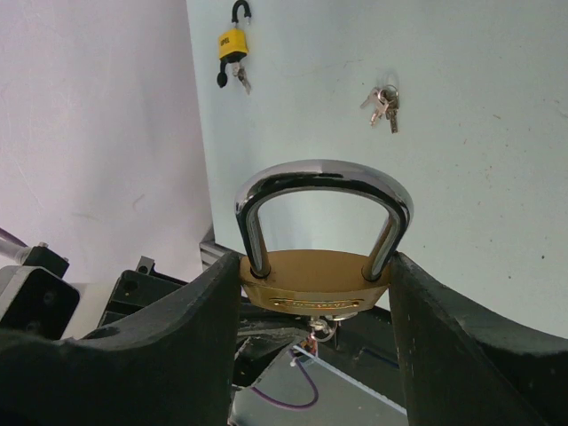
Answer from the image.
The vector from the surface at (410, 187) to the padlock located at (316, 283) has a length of 31.1cm.
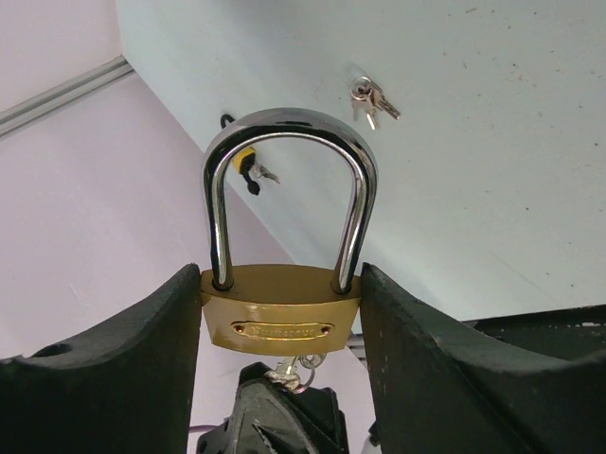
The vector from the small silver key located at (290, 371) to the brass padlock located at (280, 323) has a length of 7.0cm.
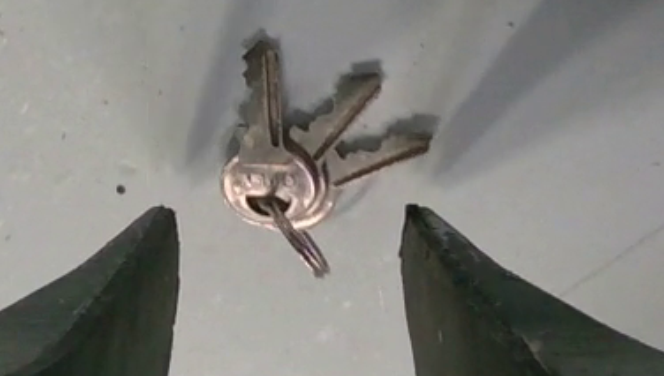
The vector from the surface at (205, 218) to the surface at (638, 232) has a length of 9.2cm.
